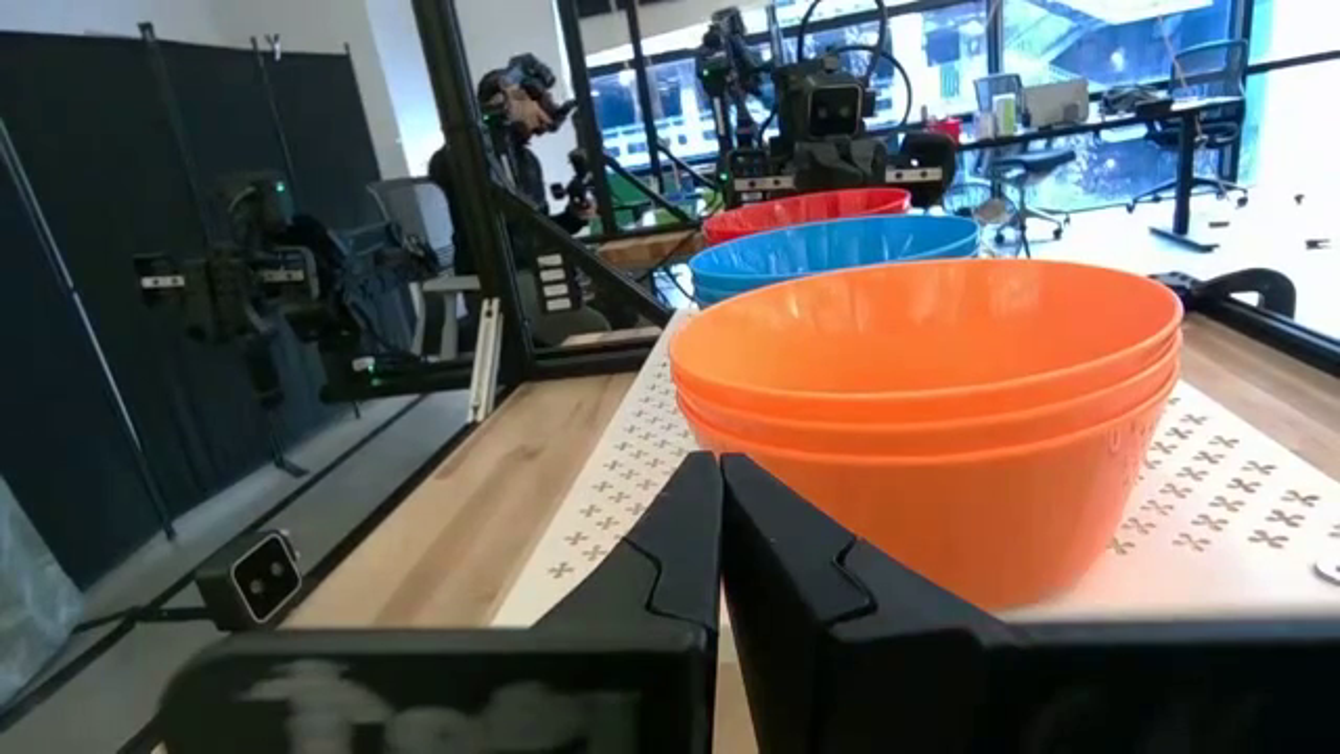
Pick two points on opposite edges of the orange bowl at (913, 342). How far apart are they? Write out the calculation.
Physical size ~ 10.8 cm
Edges: (673, 340), (1169, 340)
Size in pixels = 1169 - 673 = 496 px
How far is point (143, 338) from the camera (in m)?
2.363
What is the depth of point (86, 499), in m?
2.166
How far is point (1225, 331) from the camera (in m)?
0.612
